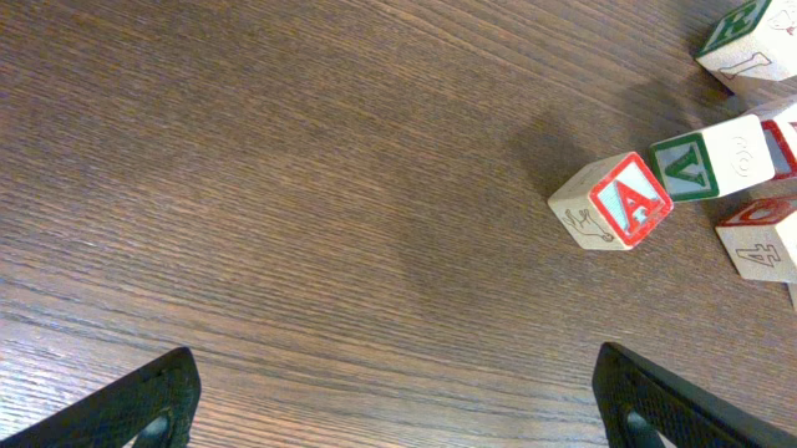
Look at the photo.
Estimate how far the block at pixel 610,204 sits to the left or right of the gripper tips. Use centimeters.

Right 8.5 cm

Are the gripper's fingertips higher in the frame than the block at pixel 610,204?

No

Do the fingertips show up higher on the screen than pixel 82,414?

Yes

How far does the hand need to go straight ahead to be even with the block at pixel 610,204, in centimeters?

7.7 cm

